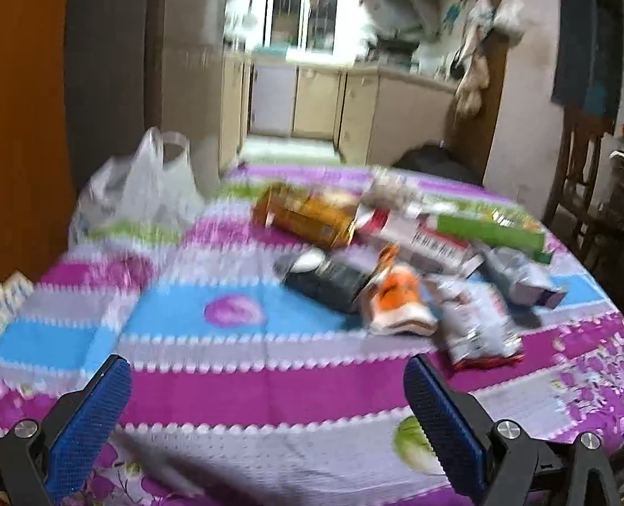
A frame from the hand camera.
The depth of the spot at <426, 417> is ten centimetres.
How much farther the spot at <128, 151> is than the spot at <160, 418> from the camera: sixty-three centimetres.
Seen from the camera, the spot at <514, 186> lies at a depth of one hundred fifty-five centimetres.
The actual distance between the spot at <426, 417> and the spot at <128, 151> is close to ninety-two centimetres.
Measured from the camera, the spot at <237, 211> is thirty-nine centimetres away.
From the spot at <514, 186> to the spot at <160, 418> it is one hundred eighty-seven centimetres.
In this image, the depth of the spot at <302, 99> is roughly two hundred ninety-one centimetres.
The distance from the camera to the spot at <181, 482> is fourteen centimetres.
